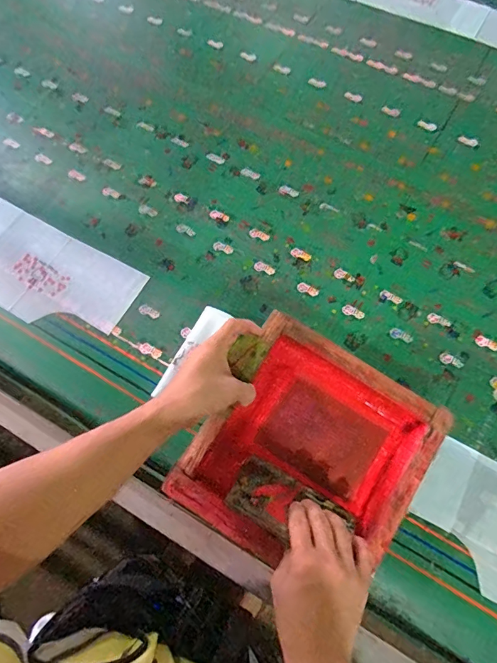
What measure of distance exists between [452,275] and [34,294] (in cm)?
64.9

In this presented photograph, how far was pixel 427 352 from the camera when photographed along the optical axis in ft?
2.081

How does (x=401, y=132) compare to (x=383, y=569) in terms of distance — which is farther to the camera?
(x=401, y=132)

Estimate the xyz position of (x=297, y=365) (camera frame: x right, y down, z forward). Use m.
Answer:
(0.063, 0.043, 0.565)

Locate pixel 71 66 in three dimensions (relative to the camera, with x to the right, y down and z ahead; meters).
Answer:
(-0.353, -0.528, 0.880)

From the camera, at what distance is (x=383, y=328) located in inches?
25.53

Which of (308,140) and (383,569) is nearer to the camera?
(383,569)

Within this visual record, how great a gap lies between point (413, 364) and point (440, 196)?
0.300 m

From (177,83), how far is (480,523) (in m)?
0.882

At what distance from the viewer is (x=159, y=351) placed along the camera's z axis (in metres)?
0.647

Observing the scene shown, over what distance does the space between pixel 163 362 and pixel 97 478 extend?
0.790ft

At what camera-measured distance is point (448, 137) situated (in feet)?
2.561

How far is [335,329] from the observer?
0.654 m

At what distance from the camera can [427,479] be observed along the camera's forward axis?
0.571 meters

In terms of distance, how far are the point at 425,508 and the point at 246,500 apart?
0.251 m

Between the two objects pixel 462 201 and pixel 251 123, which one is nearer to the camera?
pixel 462 201

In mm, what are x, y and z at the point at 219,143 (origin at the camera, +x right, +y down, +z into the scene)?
(-52, -337, 792)

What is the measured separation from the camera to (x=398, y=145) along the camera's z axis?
30.60 inches

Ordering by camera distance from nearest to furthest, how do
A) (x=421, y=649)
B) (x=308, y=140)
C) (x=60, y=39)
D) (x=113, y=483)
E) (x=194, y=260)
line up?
(x=113, y=483) < (x=421, y=649) < (x=194, y=260) < (x=308, y=140) < (x=60, y=39)

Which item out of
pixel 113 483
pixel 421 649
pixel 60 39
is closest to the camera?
pixel 113 483

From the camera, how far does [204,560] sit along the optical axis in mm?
546

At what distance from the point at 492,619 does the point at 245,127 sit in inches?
32.19

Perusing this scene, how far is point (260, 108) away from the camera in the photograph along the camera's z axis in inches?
32.19
